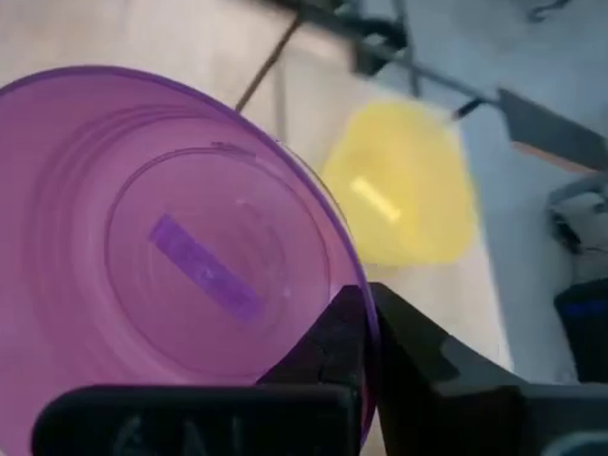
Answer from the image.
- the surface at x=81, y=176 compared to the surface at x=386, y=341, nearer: The surface at x=386, y=341.
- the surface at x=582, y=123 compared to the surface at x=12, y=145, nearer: The surface at x=12, y=145.
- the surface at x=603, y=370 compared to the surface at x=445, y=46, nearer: The surface at x=603, y=370.
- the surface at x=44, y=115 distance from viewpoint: 113 mm.
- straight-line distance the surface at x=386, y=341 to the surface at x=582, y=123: 3878 mm.
